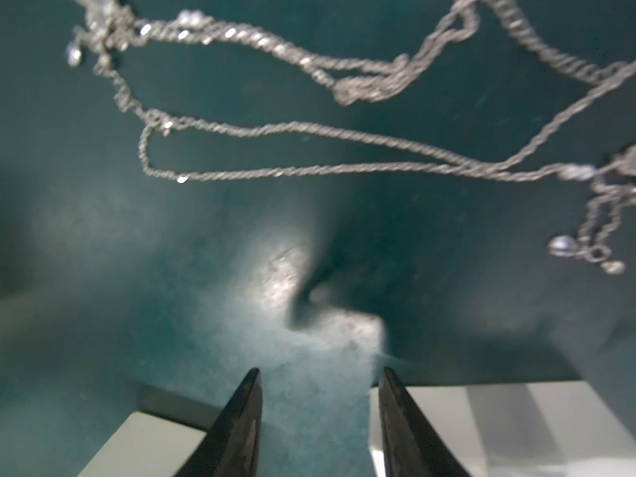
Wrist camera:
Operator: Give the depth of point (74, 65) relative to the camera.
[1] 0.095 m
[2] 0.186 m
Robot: 1
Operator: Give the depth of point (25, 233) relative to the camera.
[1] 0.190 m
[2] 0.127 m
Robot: 2
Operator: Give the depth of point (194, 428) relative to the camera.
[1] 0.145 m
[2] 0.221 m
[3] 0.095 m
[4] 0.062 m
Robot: 1
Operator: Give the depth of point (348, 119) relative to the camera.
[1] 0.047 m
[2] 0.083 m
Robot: 2
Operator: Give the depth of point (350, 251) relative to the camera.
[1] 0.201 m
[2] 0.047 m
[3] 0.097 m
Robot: 3
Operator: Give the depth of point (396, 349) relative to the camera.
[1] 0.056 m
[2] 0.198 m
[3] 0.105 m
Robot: 3
